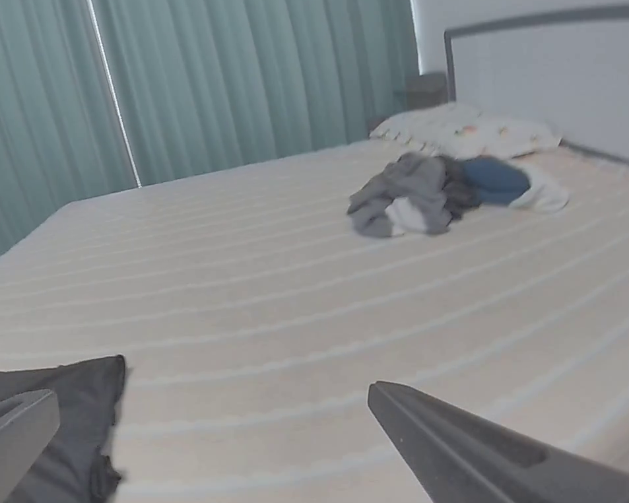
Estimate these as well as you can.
dist the spot at <139, 231> to the spot at <222, 346> (inches) = 23.8
3D distance between the spot at <185, 236> and the spot at <144, 21> (inches) = 50.9
deeper object, the spot at <264, 463> vs the spot at <144, 21> = spot at <144, 21>
the spot at <449, 136>/the spot at <185, 236> farther from lens = spot at <449, 136>
farther of the spot at <112, 149> and the spot at <139, 231> = spot at <112, 149>
the spot at <222, 346> camera distance (inches) = 18.2
